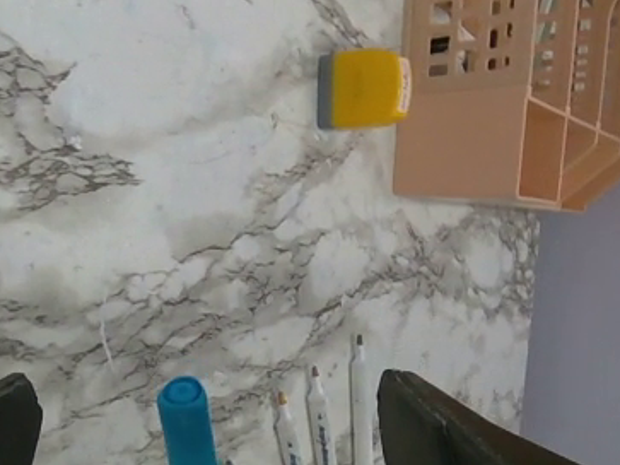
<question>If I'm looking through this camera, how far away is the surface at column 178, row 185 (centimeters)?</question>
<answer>~32.4 cm.</answer>
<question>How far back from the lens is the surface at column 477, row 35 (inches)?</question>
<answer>~18.2 in.</answer>
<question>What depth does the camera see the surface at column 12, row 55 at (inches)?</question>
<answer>~9.9 in.</answer>
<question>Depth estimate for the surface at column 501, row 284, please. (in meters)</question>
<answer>~0.672 m.</answer>
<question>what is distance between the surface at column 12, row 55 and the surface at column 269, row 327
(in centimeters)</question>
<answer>~20.3 cm.</answer>
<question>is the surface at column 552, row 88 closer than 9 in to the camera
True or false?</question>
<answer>False.</answer>
